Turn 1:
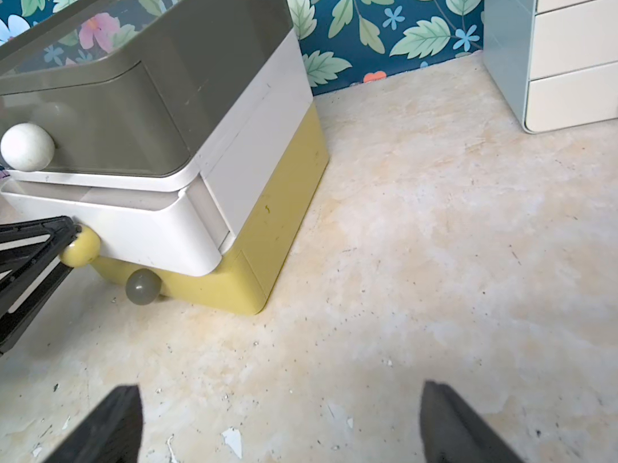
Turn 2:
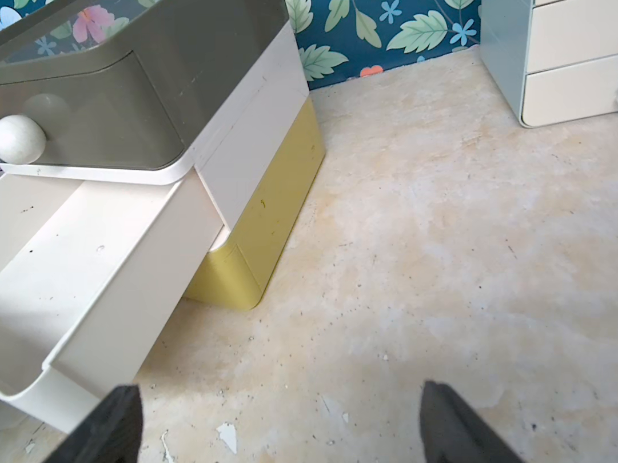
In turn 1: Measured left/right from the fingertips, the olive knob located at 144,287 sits 10.5 cm left.
